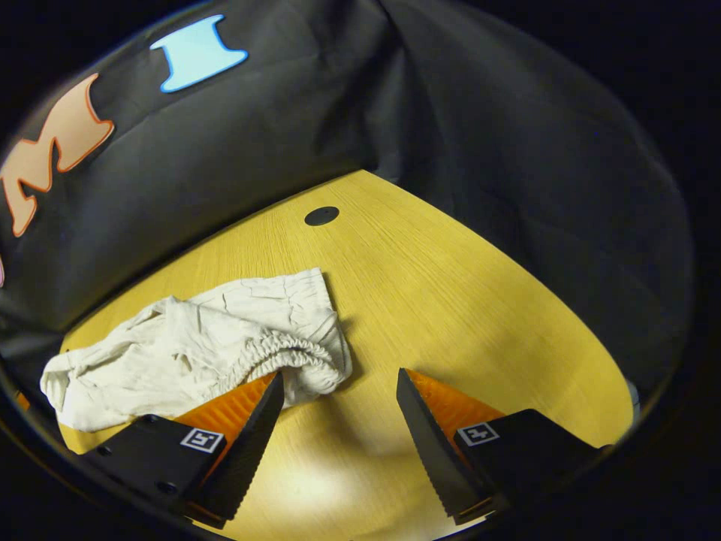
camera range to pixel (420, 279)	21.5 cm.
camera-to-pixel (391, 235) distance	27.1 cm.
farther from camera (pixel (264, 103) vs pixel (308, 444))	Pixel (264, 103).
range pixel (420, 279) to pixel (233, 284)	19.9 cm.
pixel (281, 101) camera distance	29.3 cm.
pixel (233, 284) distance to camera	24.4 cm.
